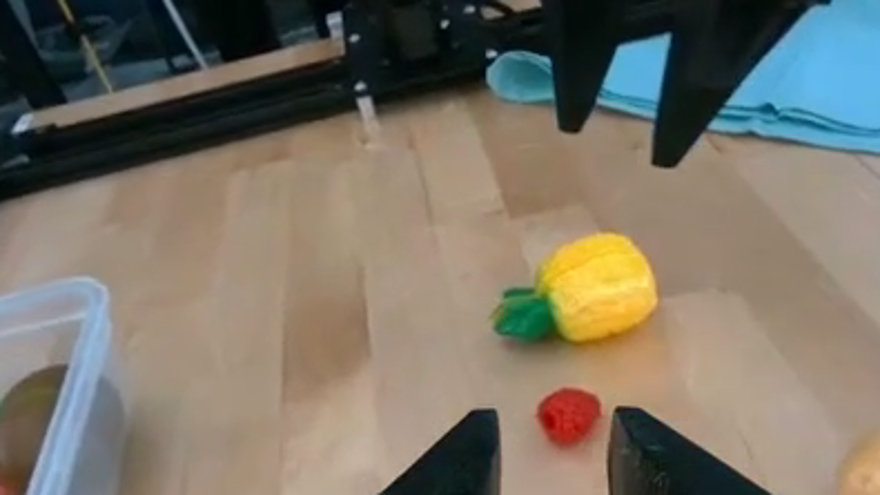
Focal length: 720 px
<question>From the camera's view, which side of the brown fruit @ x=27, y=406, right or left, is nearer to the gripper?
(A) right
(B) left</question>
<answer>A</answer>
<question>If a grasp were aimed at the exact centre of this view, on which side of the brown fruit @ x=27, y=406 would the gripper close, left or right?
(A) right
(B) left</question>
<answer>A</answer>
